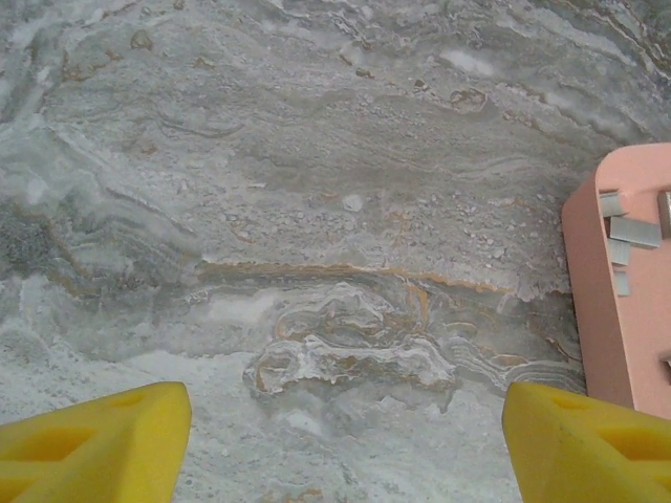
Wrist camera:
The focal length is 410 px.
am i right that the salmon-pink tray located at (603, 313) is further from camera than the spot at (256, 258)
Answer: no
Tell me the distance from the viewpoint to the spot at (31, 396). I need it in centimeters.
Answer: Looks like 20.2 centimeters.
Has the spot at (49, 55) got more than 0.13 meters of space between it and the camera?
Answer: yes
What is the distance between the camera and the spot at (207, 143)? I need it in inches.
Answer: It's 9.3 inches away.
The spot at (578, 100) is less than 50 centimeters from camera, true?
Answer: yes
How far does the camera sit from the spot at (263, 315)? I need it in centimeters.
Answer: It's about 21.2 centimeters away.
